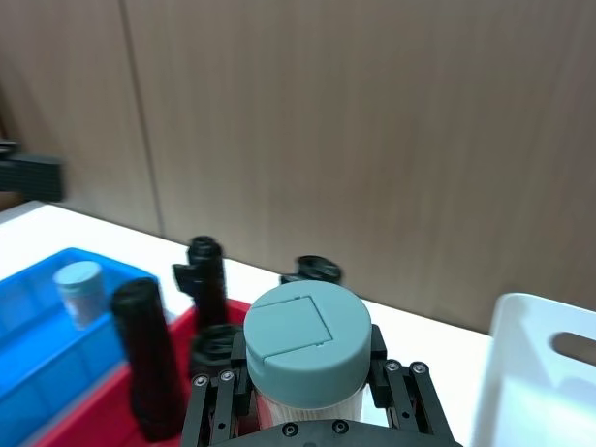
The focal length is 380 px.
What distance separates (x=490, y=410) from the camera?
0.398 metres

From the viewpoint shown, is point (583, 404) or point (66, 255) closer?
point (583, 404)

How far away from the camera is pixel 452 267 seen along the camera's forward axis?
1.595 ft

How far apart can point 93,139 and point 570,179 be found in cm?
72.4

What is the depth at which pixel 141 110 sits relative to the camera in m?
0.609

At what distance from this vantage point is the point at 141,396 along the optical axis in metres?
0.334

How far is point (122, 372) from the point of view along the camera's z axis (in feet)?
1.149

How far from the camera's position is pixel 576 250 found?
413 mm

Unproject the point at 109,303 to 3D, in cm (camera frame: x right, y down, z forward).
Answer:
(-15.1, 6.4, 30.5)

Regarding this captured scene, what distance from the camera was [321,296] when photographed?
144 millimetres

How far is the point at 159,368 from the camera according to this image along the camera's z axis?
328 millimetres

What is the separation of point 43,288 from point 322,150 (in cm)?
41.8

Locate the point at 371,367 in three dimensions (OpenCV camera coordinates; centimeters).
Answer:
(2.7, 5.2, 13.9)

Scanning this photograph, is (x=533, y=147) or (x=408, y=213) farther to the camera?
(x=408, y=213)

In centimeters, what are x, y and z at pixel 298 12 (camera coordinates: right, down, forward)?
(0.1, -24.5, 43.9)

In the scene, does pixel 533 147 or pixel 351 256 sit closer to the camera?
pixel 533 147

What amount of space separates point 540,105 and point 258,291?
1.407 feet

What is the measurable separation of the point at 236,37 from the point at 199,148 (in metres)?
0.177

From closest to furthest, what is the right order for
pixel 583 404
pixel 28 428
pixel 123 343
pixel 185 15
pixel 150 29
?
pixel 123 343 < pixel 28 428 < pixel 583 404 < pixel 185 15 < pixel 150 29

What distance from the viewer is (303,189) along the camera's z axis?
0.536 m

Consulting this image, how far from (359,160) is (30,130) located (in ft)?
2.236

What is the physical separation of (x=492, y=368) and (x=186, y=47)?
557 millimetres

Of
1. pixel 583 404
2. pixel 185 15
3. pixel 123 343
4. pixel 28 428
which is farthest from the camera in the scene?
pixel 185 15
